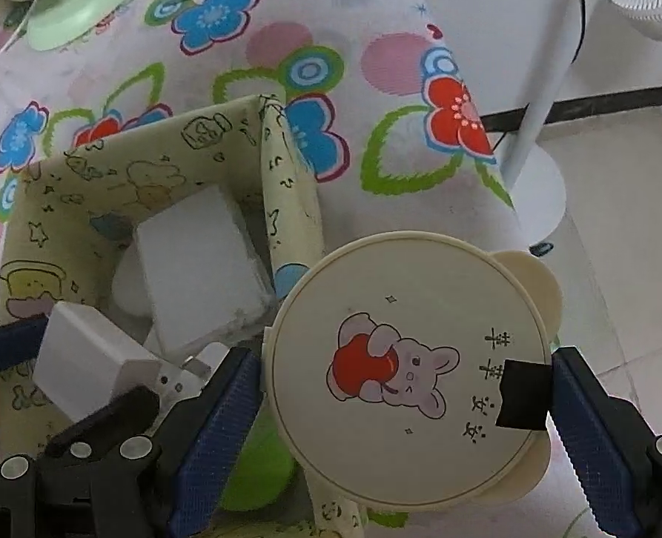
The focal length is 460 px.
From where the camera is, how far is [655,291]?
0.869 meters

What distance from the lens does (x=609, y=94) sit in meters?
0.952

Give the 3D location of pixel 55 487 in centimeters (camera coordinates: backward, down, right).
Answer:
(-7.1, 4.4, -5.7)

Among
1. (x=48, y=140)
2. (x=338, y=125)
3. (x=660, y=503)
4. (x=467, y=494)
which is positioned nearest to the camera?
(x=660, y=503)

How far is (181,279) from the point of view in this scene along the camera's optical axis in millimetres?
203

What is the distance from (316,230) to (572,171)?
1.019m

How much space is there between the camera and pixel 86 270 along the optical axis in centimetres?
24.6

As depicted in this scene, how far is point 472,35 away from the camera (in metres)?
0.717

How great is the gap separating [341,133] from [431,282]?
0.652 feet

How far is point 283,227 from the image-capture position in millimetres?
164

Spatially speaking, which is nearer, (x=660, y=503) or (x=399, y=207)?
(x=660, y=503)

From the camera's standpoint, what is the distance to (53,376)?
6.04 inches

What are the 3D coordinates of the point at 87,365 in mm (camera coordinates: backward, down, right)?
(-149, 36, -91)

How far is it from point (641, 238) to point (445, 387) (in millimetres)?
1079

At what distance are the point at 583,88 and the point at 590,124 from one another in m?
0.135

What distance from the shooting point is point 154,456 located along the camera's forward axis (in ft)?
0.255

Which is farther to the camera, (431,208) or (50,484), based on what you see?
(431,208)

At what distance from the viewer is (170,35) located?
1.166 feet

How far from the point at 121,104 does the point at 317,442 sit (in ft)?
1.100

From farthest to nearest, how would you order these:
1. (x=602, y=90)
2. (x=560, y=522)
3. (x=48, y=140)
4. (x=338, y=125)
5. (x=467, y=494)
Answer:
(x=602, y=90)
(x=48, y=140)
(x=338, y=125)
(x=560, y=522)
(x=467, y=494)

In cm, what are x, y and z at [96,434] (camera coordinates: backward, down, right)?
(-13.0, 5.5, -8.0)

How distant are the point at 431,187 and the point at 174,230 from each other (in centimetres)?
14.9

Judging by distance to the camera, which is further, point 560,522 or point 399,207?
point 399,207
